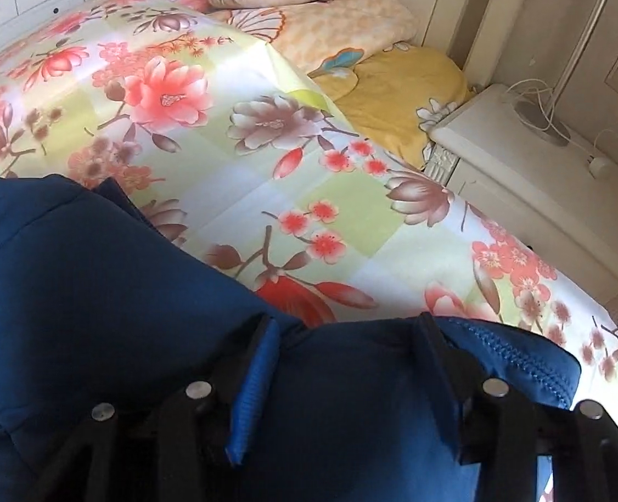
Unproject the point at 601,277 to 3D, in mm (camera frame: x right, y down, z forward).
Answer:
(509, 51, 431)

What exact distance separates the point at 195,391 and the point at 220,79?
26.9 cm

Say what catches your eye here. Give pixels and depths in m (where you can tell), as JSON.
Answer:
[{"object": "white nightstand", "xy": [538, 174], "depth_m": 0.489}, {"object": "jacket", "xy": [72, 295]}]

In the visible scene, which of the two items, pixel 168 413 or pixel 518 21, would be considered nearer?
pixel 168 413

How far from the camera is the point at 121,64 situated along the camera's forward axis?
9.31 inches

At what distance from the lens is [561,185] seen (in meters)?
0.480

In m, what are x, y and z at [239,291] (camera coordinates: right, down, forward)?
(-0.028, 0.016, 0.133)

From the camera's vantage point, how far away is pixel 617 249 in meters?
0.408

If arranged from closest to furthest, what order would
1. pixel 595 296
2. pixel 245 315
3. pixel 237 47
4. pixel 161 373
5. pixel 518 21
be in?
pixel 161 373, pixel 245 315, pixel 237 47, pixel 595 296, pixel 518 21

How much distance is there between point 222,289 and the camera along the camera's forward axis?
0.427 ft

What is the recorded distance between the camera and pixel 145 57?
0.245 metres

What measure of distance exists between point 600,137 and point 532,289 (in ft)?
2.454

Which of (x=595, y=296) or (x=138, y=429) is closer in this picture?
(x=138, y=429)

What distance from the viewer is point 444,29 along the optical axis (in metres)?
0.679

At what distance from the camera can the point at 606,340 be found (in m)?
0.165

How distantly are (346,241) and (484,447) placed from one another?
0.479ft

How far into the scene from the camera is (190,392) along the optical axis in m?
0.080

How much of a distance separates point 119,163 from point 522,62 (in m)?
0.863
